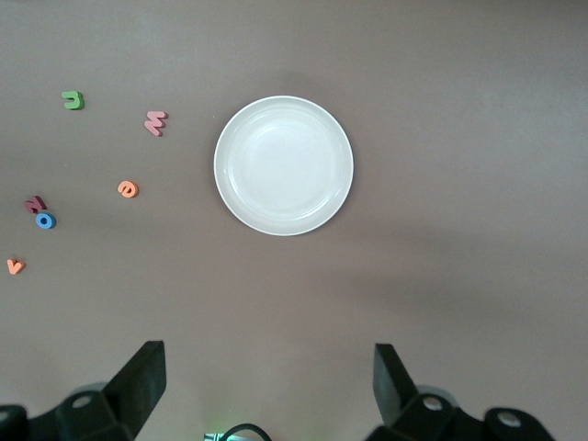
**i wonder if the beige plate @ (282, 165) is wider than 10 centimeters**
yes

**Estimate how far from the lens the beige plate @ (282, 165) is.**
The distance between the lens and the beige plate @ (282, 165) is 52.2 centimeters.

